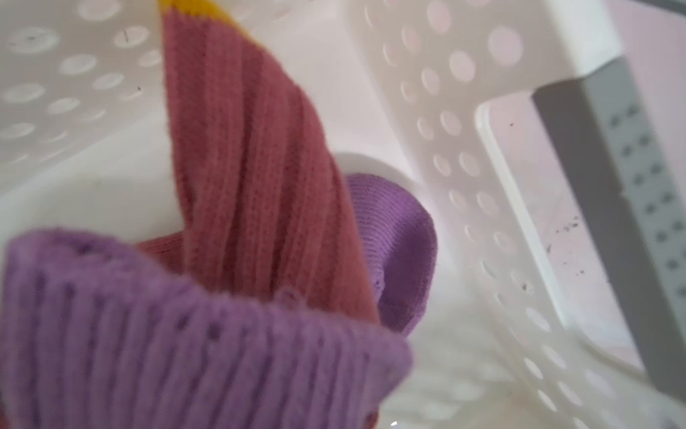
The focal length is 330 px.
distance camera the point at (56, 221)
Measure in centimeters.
11.5cm from the camera.
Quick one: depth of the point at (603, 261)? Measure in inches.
The depth is 3.5in.
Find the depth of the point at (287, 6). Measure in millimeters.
105mm from the camera.
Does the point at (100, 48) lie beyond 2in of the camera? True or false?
true
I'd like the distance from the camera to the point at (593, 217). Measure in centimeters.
Roughly 8.5cm.
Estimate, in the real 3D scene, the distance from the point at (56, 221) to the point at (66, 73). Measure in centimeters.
It's about 7.0cm.
